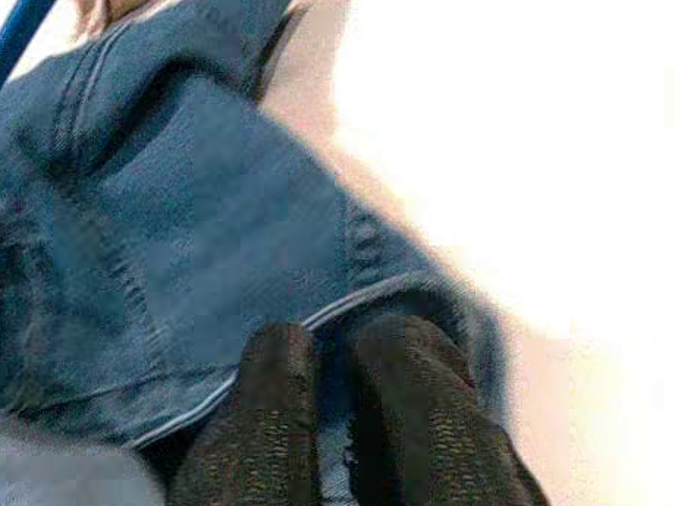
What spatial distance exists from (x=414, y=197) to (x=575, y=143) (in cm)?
5.7

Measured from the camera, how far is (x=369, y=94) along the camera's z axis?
279mm

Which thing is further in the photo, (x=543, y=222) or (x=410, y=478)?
(x=543, y=222)

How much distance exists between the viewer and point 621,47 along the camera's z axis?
0.236 m

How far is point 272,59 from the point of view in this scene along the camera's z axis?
334mm

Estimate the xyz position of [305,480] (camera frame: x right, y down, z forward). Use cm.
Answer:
(-0.3, 2.4, 6.0)

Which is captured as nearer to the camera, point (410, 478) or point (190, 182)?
point (410, 478)

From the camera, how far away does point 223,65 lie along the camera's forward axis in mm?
250

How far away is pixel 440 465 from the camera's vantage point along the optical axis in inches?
2.41

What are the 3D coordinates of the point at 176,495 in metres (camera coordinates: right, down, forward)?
(-0.017, 0.026, 0.061)

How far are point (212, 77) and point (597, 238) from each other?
15.6cm

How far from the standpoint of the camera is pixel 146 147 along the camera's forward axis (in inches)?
8.64

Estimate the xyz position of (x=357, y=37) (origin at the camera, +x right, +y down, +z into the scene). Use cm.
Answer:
(1.0, -11.2, 31.5)

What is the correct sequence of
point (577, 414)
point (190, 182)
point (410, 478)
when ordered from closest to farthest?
point (410, 478), point (577, 414), point (190, 182)

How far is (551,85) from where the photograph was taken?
9.34 inches

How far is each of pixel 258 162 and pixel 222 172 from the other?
1.4cm

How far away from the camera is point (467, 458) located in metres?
0.062

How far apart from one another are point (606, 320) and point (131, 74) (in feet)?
0.598

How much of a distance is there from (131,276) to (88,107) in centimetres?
6.7

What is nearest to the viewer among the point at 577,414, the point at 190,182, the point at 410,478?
the point at 410,478

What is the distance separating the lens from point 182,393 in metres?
0.169

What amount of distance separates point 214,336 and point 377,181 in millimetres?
98

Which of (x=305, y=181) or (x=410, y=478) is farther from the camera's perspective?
(x=305, y=181)
